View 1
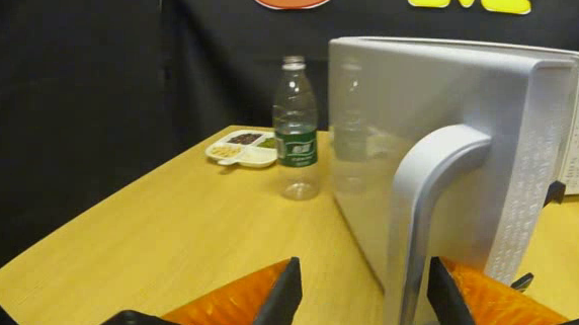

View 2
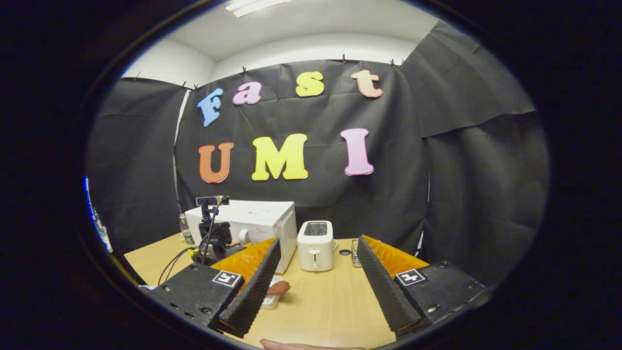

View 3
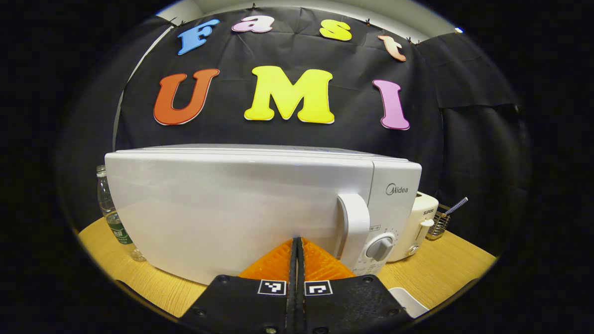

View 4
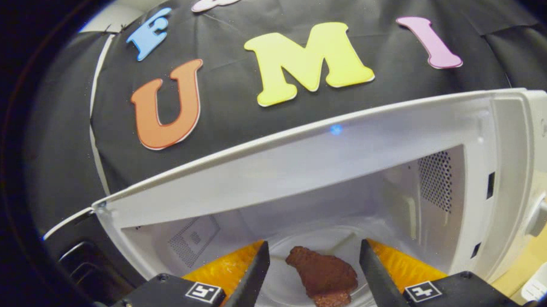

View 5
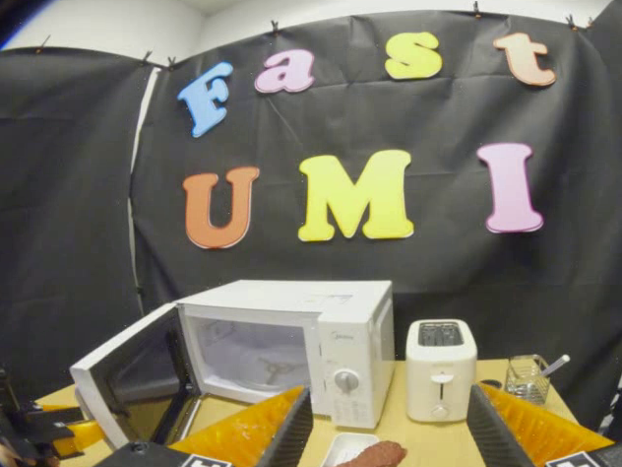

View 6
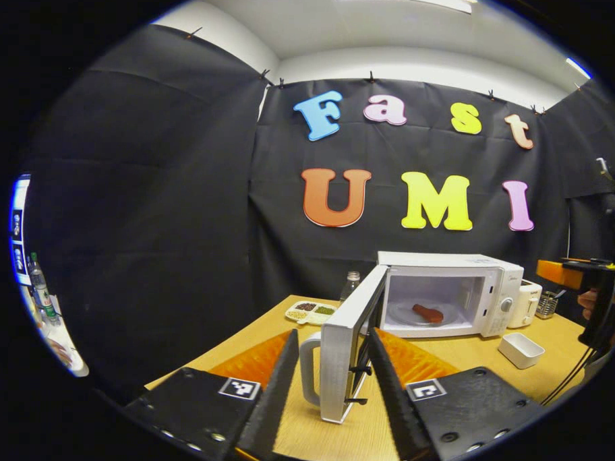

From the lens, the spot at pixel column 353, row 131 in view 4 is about 82 mm away.
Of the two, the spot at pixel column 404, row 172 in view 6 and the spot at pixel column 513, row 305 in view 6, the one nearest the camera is the spot at pixel column 513, row 305 in view 6.
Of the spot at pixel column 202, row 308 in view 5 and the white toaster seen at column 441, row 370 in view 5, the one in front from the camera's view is the white toaster seen at column 441, row 370 in view 5.
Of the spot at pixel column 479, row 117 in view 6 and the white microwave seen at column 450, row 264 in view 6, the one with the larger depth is the spot at pixel column 479, row 117 in view 6.
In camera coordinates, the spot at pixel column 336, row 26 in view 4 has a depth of 484 mm.
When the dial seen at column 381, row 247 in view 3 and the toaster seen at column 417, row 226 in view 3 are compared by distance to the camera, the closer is the dial.
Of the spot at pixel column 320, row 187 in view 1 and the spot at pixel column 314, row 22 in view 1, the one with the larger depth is the spot at pixel column 314, row 22 in view 1.
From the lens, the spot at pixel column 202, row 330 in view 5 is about 647 mm away.
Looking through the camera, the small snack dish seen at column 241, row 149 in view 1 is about 635 mm away.
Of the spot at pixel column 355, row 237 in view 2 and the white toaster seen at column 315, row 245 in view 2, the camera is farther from the spot at pixel column 355, row 237 in view 2.
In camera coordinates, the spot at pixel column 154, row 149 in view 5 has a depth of 1109 mm.
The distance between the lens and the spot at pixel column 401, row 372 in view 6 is 75 mm.
